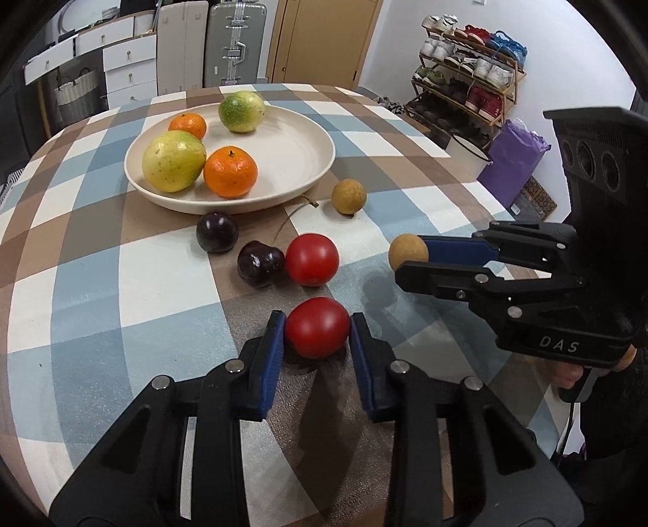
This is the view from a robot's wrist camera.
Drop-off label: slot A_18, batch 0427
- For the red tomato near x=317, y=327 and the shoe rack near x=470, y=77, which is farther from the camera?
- The shoe rack
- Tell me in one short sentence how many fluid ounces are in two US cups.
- Two US cups hold 16 US fluid ounces.
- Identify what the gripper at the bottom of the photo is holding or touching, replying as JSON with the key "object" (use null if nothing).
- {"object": "red tomato"}
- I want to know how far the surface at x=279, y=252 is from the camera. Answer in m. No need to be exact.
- 0.16 m
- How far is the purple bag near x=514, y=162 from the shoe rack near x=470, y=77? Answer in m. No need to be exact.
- 0.64 m
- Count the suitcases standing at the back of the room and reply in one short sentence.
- There are two suitcases.
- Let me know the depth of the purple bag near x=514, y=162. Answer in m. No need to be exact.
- 1.04 m
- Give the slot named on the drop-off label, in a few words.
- Slot A_18
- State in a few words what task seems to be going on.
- Picking up and sorting produce
